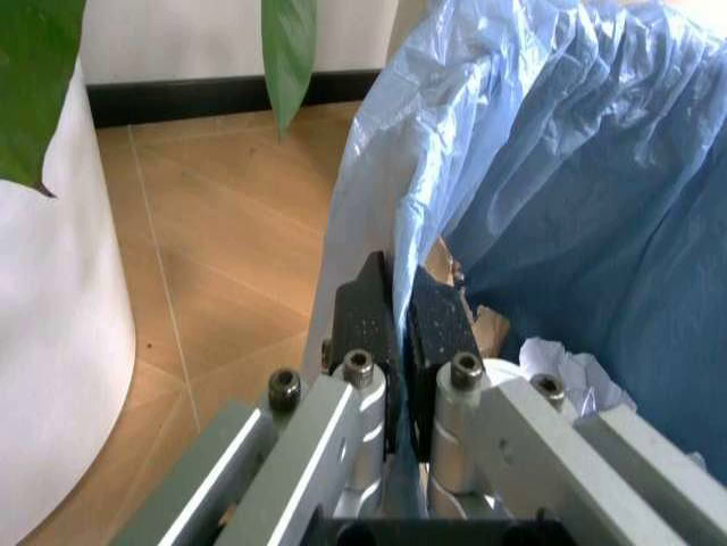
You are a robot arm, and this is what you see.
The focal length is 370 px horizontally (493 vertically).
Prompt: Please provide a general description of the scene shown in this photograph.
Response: A gripper with dark fingertips and metallic linkages is closed on the edge of a blue bag that holds some crumpled scraps. To the left stands a smooth white object with a curved edge, and green leaves hang into view from above. The floor is brown, and a dark baseboard runs along the foot of a pale wall.

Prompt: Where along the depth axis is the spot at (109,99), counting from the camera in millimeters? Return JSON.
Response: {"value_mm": 633}

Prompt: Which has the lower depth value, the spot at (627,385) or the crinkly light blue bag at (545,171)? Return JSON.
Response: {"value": "crinkly light blue bag at (545,171)"}

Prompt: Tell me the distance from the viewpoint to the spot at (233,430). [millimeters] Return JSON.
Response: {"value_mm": 76}

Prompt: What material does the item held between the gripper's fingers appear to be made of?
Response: It appears to be made of thin plastic film.

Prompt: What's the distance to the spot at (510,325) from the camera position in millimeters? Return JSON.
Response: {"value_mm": 266}

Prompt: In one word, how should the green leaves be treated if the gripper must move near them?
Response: Gently

